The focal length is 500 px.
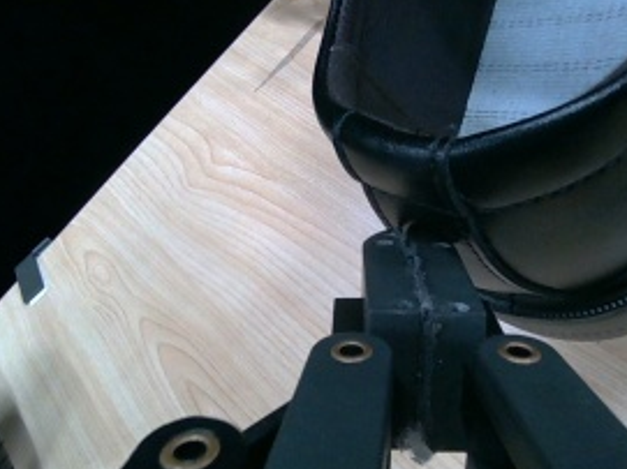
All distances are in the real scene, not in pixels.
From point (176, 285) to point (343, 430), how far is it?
0.31m

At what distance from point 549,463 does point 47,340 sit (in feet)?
1.35

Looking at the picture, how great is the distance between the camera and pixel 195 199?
0.39m

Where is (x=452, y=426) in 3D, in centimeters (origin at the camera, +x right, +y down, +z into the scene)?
(2.4, 3.2, 8.2)

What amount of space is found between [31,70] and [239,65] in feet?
0.71

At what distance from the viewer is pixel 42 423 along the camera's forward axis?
1.173ft

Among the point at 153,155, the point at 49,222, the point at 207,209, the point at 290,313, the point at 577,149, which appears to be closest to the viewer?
the point at 577,149

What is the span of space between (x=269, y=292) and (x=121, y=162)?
25.2 cm

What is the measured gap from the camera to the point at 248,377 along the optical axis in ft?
0.97

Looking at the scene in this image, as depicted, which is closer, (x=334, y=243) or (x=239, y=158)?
(x=334, y=243)

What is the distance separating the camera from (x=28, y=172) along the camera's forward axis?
515 mm

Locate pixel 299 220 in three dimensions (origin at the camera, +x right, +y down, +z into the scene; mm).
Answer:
(-8, -9, 330)

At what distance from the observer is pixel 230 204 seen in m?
0.37

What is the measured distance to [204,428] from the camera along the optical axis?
6.2 centimetres

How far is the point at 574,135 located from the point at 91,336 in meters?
0.37

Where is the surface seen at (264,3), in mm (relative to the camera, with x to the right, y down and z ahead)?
(-47, -229, 508)

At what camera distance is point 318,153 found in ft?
1.15

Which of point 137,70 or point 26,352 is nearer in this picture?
point 26,352

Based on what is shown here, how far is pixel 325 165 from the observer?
34.1 centimetres

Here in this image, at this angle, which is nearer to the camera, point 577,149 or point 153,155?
point 577,149

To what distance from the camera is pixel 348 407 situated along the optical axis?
61mm

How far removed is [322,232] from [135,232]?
0.17 meters

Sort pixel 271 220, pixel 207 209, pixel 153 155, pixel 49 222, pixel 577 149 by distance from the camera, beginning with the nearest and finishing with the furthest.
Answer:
pixel 577 149 < pixel 271 220 < pixel 207 209 < pixel 153 155 < pixel 49 222
